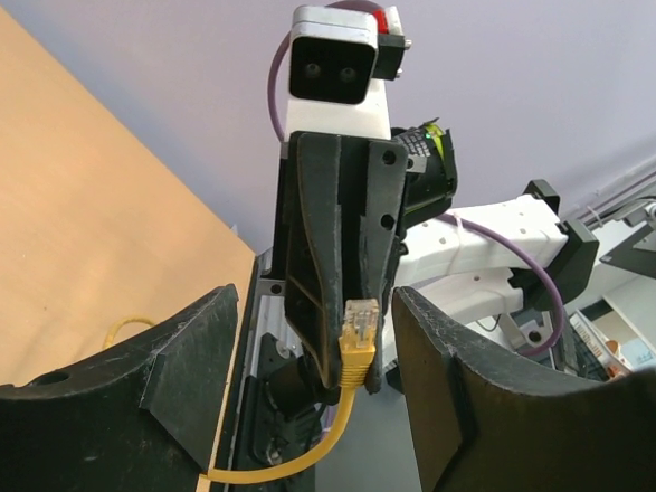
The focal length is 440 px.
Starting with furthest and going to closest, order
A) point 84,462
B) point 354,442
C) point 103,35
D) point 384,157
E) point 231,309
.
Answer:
point 354,442 > point 103,35 > point 384,157 > point 231,309 > point 84,462

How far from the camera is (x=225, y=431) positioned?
1.542 feet

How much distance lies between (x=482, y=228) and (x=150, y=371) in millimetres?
362

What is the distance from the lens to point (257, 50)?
24.76 inches

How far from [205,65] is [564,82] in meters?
0.540

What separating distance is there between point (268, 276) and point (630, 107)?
71.2 cm

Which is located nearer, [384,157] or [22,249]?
[384,157]

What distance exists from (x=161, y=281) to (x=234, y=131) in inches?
11.22

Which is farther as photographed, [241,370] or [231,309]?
[241,370]

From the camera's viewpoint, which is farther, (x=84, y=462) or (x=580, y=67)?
(x=580, y=67)

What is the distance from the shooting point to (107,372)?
0.251ft

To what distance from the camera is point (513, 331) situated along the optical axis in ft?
2.752

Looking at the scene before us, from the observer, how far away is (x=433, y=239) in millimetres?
385

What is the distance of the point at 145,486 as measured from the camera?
78mm

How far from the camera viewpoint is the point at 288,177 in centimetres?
22.0

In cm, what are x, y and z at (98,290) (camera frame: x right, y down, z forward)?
(-22.7, 4.4, 43.2)

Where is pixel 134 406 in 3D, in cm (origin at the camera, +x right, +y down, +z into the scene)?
(-3.2, 2.7, 7.3)

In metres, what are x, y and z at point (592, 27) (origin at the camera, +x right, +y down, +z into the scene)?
(0.378, -0.312, 0.614)

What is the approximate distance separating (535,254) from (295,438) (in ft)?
1.166

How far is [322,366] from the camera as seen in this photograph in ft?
0.621

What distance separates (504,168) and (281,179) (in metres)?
0.609

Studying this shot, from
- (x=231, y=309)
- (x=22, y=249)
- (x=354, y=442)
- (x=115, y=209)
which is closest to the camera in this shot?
(x=231, y=309)

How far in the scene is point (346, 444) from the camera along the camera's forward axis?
0.658m
